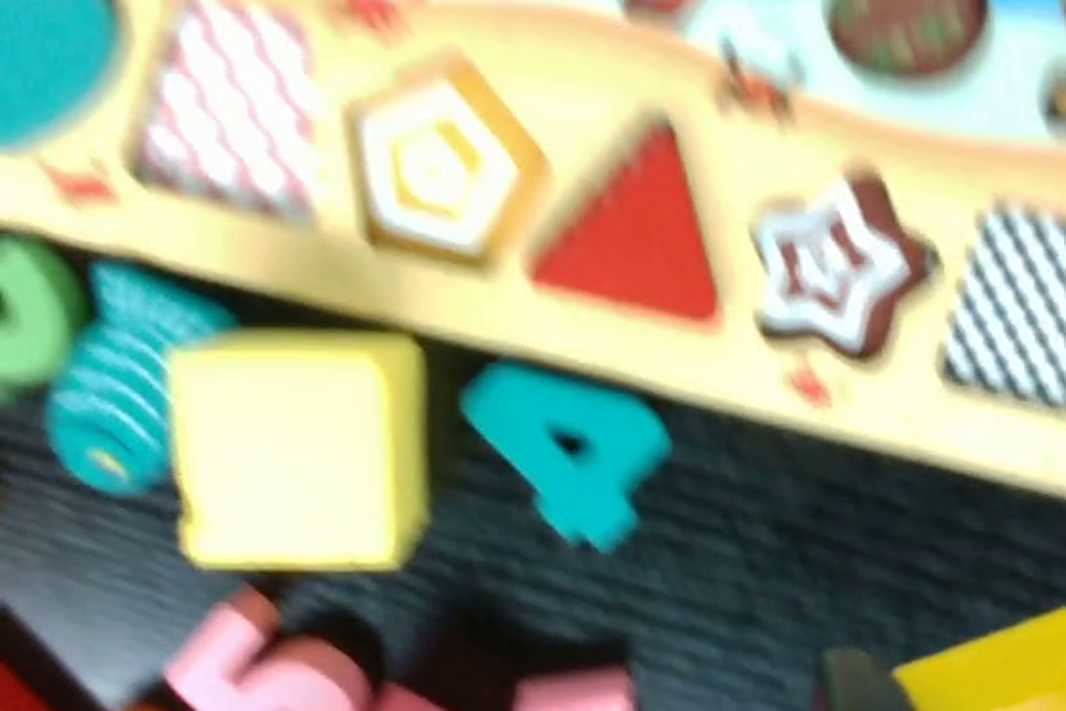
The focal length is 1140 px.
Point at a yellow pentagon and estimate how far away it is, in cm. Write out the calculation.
Pixel: (453, 172)
Endpoints: (378, 95), (499, 249)
Size in pixels = sqrt((499 - 378)^2 + (249 - 95)^2) = 196 px
Actual size ≈ 3.4 cm
Distance = focal length * actual size / size in pixels = 1140 * 3.4 / 196 = 19.8 cm
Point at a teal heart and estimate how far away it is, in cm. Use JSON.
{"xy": [57, 10], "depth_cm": 19.9}
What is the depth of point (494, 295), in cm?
20.4
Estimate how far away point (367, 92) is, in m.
0.201
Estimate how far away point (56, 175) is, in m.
0.206
